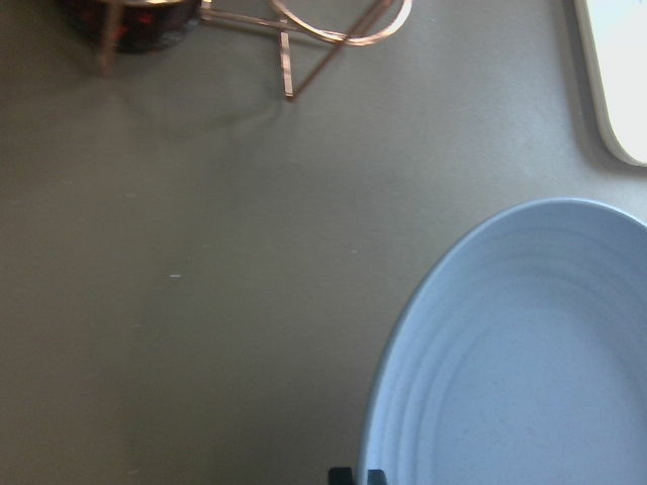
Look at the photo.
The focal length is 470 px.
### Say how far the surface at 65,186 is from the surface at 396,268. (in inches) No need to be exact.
~7 inches.

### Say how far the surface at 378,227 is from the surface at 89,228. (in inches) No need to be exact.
~6 inches.

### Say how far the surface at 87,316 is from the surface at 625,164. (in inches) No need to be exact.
~16 inches.

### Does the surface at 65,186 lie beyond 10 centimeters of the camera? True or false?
True.

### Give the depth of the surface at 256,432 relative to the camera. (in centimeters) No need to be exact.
~21 centimeters.

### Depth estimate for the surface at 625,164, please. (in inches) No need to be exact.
~15 inches.

